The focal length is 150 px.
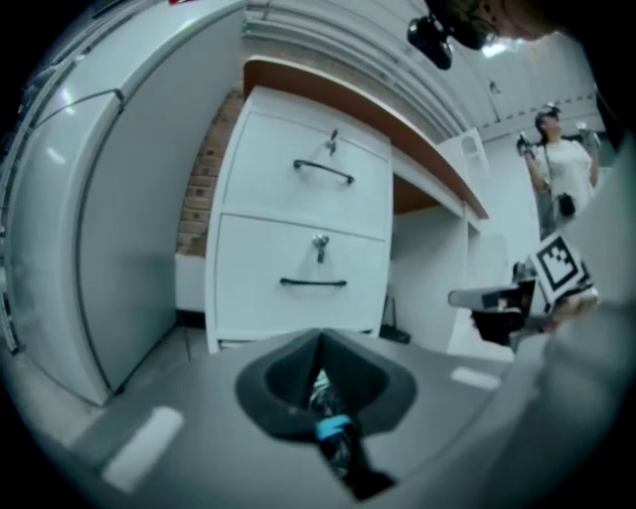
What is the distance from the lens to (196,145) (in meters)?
0.481

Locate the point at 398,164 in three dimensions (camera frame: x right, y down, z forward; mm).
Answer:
(206, -231, 325)

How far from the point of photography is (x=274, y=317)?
0.216 meters

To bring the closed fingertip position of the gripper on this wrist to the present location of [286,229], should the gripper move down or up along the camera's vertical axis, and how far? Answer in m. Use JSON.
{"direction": "up", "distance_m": 0.091}

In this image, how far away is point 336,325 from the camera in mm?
255

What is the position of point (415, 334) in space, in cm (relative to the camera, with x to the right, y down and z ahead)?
(50.2, 41.7, 64.2)

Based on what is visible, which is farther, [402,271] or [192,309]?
[402,271]

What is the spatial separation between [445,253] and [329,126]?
697 millimetres

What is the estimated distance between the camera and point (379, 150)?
28.4cm

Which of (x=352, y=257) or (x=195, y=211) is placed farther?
(x=195, y=211)

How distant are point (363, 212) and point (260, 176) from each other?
0.187m

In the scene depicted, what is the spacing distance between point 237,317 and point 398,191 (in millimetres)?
688

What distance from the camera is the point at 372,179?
10.93 inches

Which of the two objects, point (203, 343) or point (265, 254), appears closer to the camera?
point (265, 254)

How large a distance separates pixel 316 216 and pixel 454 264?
676 mm

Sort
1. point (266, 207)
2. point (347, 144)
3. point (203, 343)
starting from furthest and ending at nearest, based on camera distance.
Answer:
point (203, 343), point (347, 144), point (266, 207)

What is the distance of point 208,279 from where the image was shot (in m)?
0.179

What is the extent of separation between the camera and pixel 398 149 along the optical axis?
326 mm

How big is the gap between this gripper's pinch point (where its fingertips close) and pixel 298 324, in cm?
14.1

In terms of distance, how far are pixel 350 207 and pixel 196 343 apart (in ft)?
2.392

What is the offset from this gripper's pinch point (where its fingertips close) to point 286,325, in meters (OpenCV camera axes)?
(-0.059, 0.060, 0.113)

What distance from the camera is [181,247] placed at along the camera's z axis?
0.558 metres

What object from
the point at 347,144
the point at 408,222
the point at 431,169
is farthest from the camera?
the point at 408,222

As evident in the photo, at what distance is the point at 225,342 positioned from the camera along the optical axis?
0.619 feet

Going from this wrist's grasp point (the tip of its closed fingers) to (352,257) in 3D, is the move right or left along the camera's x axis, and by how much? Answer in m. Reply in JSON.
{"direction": "right", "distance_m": 0.052}

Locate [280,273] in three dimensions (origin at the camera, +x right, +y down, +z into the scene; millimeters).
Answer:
(-56, 29, 217)

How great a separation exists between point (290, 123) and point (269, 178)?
4.61 inches
